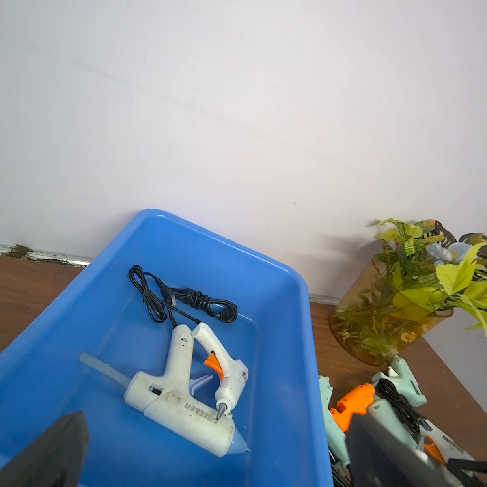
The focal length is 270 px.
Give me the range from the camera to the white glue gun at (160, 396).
The white glue gun at (160, 396) lies at roughly 329 mm from the camera.
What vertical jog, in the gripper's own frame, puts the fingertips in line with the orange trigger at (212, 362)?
For the arm to point straight at the orange trigger at (212, 362), its up/down shift in the tool frame is 202 mm down.
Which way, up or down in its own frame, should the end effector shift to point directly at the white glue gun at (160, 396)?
In the gripper's own frame, the vertical direction toward the white glue gun at (160, 396) is down.
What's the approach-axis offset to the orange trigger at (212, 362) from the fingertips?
The along-axis distance from the fingertips to the orange trigger at (212, 362) works out to 223 mm.
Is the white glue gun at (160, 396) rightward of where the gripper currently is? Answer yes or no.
no
